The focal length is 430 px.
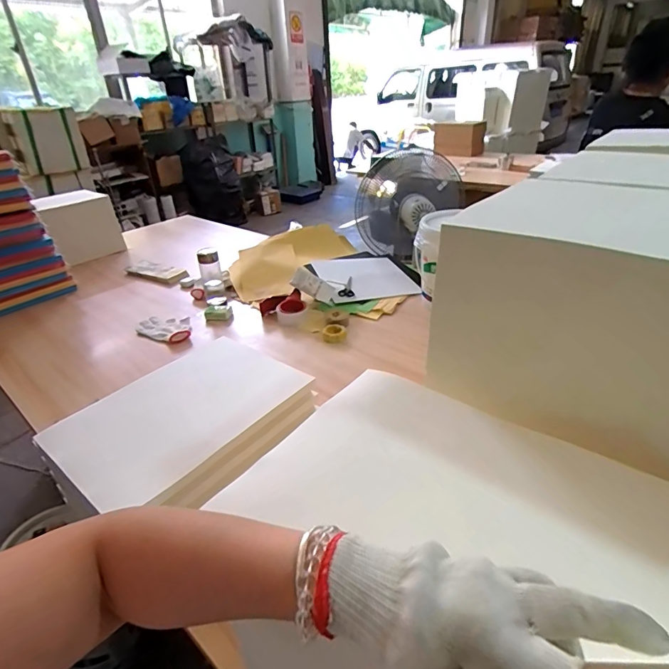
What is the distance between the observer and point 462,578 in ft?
0.785

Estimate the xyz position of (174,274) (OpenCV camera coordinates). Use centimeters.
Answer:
(-59.6, -22.4, 159.2)

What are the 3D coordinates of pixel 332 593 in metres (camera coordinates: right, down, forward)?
(-0.001, 0.150, 0.248)

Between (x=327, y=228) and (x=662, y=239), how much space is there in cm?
132.8

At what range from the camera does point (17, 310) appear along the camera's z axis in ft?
4.814

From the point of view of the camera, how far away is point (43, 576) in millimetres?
273

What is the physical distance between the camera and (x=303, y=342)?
1.196 m

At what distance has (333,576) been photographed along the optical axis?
0.828 feet

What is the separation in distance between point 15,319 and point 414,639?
5.585ft

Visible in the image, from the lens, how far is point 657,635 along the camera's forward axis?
0.215 metres

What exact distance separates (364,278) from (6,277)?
1.178 meters

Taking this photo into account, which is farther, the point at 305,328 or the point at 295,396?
the point at 305,328

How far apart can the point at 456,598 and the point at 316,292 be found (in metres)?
1.122

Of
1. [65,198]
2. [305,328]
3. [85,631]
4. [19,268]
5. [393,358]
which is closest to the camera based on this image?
[85,631]

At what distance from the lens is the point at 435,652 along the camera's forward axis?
0.701 feet

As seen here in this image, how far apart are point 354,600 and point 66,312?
160.5 centimetres

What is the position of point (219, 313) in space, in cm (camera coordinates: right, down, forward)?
(-35.6, -6.5, 132.3)

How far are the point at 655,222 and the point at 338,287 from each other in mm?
936

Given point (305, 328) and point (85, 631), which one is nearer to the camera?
point (85, 631)

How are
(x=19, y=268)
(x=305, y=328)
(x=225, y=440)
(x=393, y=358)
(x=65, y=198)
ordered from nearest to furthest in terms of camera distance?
1. (x=225, y=440)
2. (x=393, y=358)
3. (x=305, y=328)
4. (x=19, y=268)
5. (x=65, y=198)

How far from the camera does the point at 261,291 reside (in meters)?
1.416

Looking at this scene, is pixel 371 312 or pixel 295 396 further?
pixel 371 312

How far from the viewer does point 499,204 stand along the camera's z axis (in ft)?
1.657
